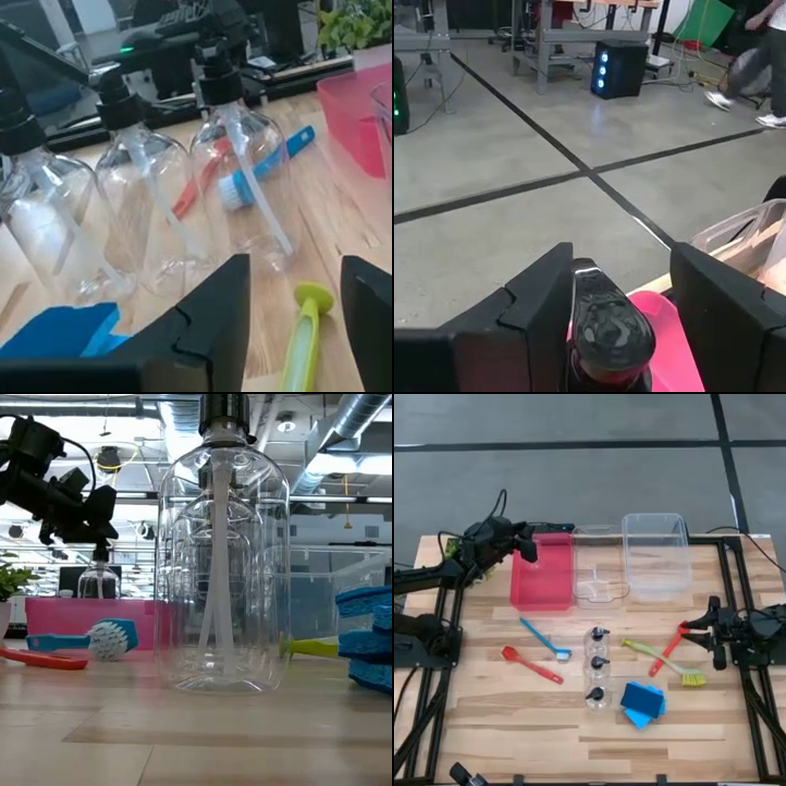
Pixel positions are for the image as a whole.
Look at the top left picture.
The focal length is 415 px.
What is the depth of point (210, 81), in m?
0.297
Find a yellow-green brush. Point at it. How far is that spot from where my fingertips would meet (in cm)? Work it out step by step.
Where the fingertips would meet: at (292, 270), depth ~ 10.9 cm
Yellow-green brush: at (295, 350), depth ~ 27.0 cm
Forward = object depth - fingertip depth = 27.0 - 10.9 = 16.1 cm
Right of the fingertips ~ 1.7 cm
Down from the fingertips ~ 8.0 cm
Total distance = sqrt(forward**2 + right**2 + down**2) = sqrt(16.1**2 + 1.7**2 + 8.0**2) = 18.1 cm
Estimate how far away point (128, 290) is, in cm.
34.3
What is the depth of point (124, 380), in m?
0.034
